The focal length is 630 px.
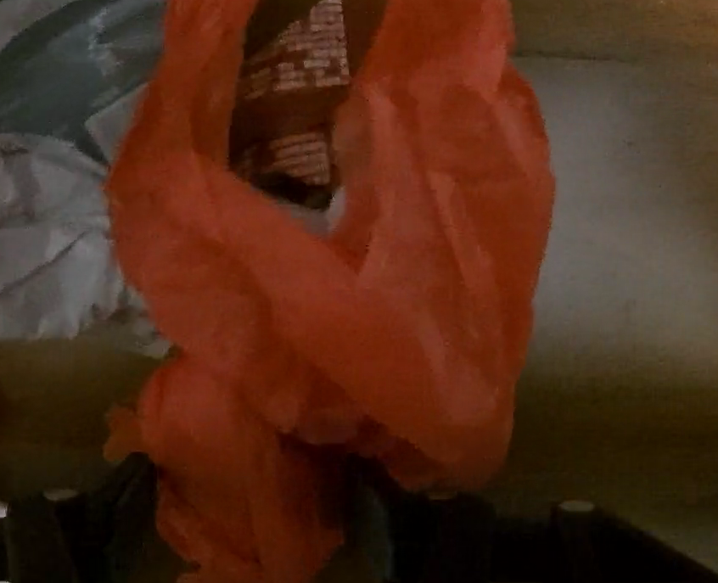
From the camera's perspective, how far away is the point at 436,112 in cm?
9.5

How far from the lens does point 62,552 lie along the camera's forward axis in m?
0.070

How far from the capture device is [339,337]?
0.096 meters

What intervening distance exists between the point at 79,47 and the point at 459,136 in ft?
0.325

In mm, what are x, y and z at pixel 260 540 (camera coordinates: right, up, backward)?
(-18, -48, -113)

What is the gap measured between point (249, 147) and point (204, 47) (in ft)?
0.147

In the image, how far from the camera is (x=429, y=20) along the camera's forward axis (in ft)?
0.320

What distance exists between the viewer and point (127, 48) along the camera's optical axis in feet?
0.457

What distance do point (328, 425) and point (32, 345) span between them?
127mm

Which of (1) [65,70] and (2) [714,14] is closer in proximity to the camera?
(1) [65,70]

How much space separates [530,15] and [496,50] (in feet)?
0.309

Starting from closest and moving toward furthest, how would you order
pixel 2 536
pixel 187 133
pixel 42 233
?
pixel 2 536 → pixel 187 133 → pixel 42 233

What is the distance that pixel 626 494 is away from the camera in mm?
199

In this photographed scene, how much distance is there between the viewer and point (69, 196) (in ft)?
0.455

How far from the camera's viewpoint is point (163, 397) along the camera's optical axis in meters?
0.117

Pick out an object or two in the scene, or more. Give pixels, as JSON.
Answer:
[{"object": "red plastic bag", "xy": [330, 250]}]

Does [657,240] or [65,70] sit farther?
[657,240]

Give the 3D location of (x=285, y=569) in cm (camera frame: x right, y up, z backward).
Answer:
(-1.3, -5.5, -11.7)
